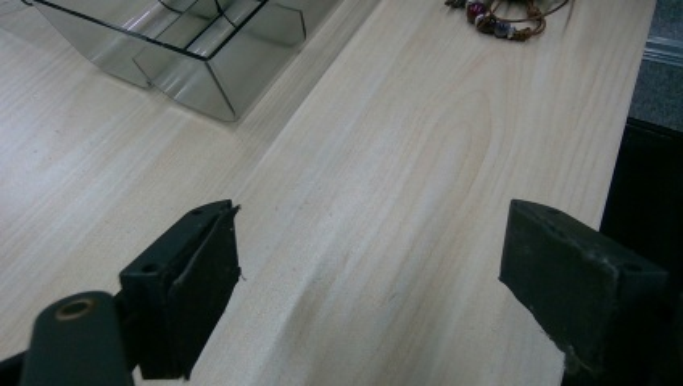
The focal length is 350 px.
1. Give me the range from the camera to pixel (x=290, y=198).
~15.3 centimeters
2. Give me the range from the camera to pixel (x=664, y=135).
~20.7 centimeters
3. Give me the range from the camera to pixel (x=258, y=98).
~18.2 centimeters
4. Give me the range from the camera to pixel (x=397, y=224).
~14.2 centimeters
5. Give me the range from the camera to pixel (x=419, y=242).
~13.8 centimeters
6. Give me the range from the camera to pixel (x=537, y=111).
~16.2 centimeters
